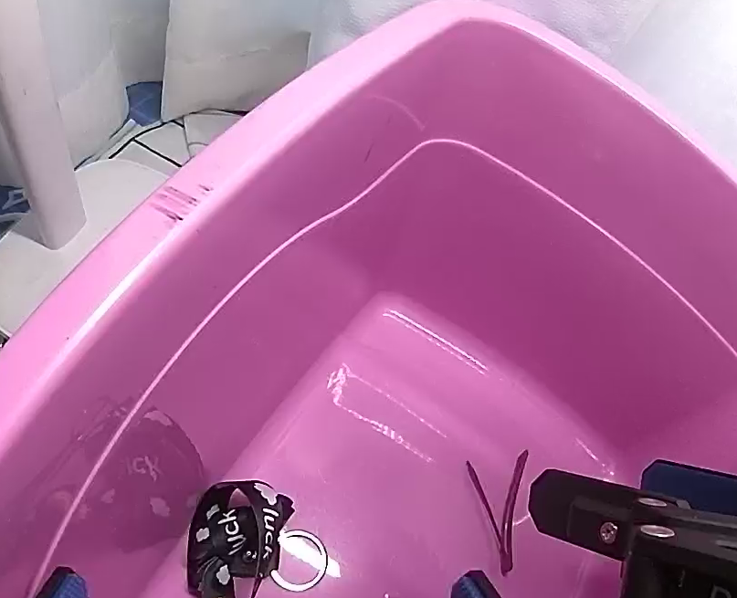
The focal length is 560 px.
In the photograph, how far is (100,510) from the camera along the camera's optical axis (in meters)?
0.133

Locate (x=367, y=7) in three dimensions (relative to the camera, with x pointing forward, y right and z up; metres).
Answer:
(0.204, 0.004, 0.118)

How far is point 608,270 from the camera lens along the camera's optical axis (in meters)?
0.253

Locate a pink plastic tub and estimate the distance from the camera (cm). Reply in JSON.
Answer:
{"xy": [86, 330], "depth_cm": 9.5}

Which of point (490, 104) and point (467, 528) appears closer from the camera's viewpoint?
point (490, 104)

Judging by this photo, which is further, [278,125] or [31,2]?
[31,2]

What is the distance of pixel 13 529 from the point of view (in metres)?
0.092

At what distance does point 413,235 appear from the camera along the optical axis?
29.0cm

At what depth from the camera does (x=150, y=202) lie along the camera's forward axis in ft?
0.371

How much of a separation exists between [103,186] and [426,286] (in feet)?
0.692

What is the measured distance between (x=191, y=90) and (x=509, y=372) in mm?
277

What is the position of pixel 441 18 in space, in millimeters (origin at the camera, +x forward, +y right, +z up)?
(185, 30, 103)

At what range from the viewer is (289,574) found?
0.243 metres

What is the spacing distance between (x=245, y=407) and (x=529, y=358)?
17.5 cm

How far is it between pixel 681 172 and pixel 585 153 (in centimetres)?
4.2

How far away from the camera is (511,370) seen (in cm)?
33.0

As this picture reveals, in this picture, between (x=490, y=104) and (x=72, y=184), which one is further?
(x=72, y=184)

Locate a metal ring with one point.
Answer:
(324, 561)

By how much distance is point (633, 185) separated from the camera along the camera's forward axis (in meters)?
0.220
